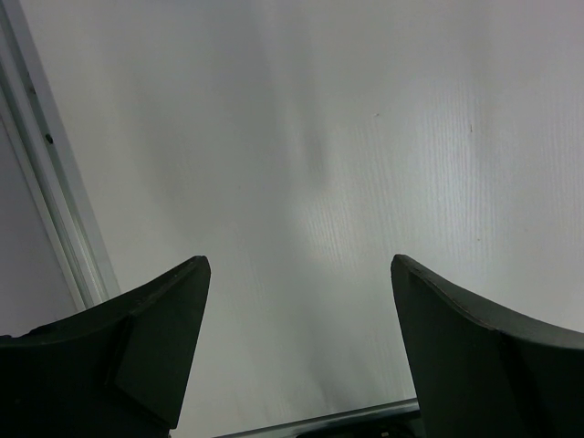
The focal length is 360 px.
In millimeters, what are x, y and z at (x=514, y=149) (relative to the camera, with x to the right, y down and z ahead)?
(196, -64, 319)

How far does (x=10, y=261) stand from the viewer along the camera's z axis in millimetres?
322

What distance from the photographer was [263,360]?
364 millimetres

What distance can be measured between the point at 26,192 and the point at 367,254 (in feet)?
1.06

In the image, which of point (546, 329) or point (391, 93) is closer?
point (546, 329)

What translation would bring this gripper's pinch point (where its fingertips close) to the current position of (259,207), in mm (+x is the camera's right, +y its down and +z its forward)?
(-35, -30, 175)

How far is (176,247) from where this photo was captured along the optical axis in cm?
33.1

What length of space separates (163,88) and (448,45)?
0.24 metres

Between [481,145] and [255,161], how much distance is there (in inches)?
7.98

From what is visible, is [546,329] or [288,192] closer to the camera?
[546,329]

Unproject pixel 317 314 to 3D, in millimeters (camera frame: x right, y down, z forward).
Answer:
(20, 94, 353)

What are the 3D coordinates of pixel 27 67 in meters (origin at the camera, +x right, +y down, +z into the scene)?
(-0.224, -0.126, 0.293)

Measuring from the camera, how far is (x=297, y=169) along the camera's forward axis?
31.7cm

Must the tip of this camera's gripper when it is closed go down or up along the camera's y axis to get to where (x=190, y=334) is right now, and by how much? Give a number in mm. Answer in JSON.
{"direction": "down", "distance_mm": 21}

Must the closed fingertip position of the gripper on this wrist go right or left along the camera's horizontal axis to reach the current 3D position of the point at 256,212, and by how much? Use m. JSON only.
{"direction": "left", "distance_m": 0.037}

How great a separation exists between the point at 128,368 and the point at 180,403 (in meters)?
0.04

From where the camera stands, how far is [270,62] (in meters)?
0.29

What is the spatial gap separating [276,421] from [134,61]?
37.8 cm

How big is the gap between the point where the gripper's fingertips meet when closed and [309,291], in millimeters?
204

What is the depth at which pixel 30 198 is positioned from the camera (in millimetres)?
328

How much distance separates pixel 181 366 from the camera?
116 millimetres

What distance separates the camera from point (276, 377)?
0.37m

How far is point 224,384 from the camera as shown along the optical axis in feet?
1.21

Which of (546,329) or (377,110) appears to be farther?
(377,110)

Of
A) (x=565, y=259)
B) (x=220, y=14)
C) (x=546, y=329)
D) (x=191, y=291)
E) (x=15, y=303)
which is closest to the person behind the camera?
(x=546, y=329)

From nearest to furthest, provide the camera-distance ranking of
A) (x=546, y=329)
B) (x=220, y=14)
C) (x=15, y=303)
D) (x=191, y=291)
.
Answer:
(x=546, y=329)
(x=191, y=291)
(x=220, y=14)
(x=15, y=303)

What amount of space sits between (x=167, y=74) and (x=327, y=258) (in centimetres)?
21.3
